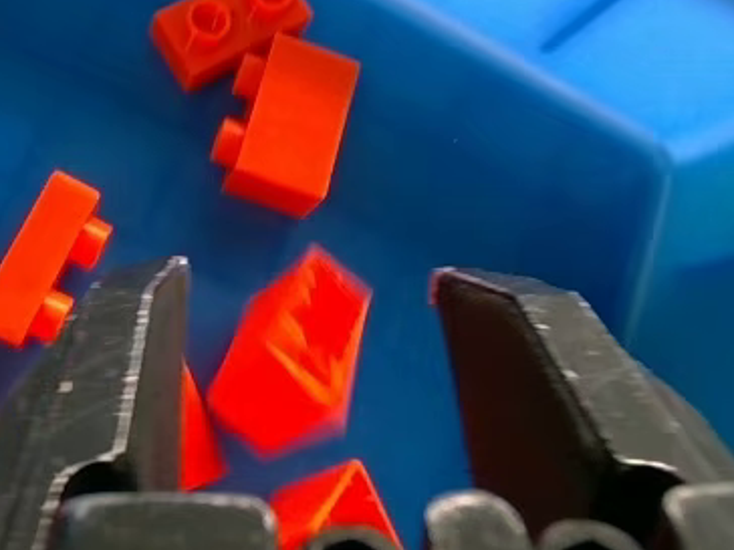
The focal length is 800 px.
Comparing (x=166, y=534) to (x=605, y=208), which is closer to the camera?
(x=166, y=534)

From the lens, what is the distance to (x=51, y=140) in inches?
6.41

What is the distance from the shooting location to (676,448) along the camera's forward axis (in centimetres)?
6.9

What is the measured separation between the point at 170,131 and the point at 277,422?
69 millimetres

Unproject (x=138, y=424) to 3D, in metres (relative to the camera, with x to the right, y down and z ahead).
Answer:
(-0.020, 0.013, 0.067)

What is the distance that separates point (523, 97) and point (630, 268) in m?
0.051

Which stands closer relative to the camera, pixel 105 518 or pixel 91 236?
pixel 105 518

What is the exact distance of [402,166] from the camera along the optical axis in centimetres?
19.4

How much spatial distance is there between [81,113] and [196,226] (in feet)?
0.116

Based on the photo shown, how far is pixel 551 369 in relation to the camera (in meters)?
0.077

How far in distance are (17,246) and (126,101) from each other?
45 millimetres

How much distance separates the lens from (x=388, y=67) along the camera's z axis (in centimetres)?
19.6

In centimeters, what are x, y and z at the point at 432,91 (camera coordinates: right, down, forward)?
(1.6, -4.5, 20.0)

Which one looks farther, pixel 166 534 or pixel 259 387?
pixel 259 387

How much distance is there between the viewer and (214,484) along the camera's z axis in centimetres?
15.7

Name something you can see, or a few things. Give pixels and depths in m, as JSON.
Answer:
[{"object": "blurred orange brick", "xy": [297, 351], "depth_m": 0.150}]

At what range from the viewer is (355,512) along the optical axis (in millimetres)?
153

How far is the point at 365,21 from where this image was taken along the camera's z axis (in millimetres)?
195
